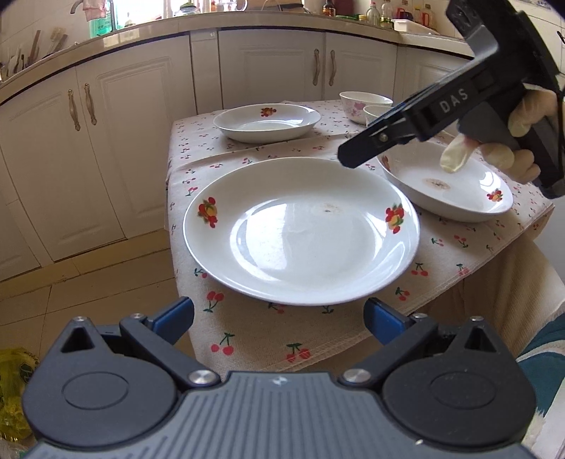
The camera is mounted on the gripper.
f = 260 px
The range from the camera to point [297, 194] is 25.9cm.
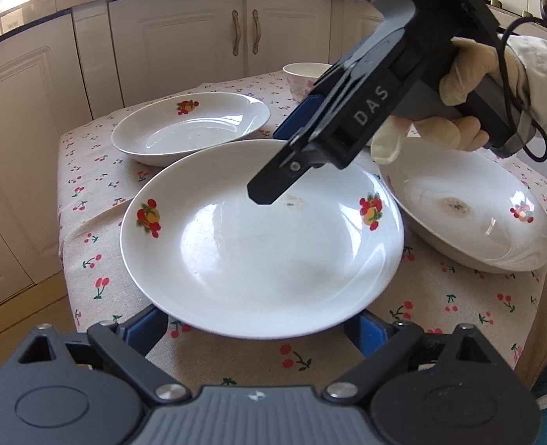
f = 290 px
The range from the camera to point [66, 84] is 49.9cm.
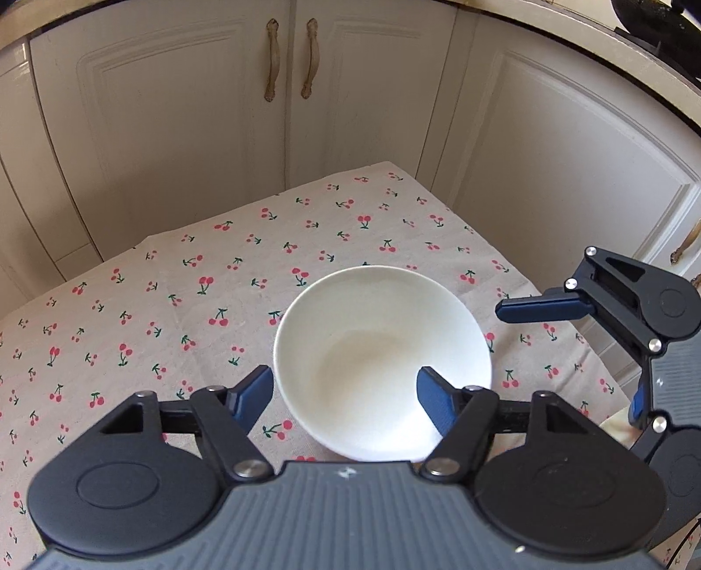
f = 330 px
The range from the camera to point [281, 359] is 15.5cm.
